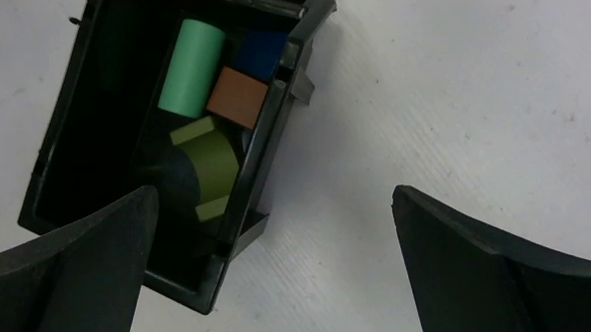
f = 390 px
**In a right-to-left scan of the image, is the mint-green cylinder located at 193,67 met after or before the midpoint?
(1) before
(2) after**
(2) after

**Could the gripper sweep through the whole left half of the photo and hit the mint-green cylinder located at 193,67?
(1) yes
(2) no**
(1) yes

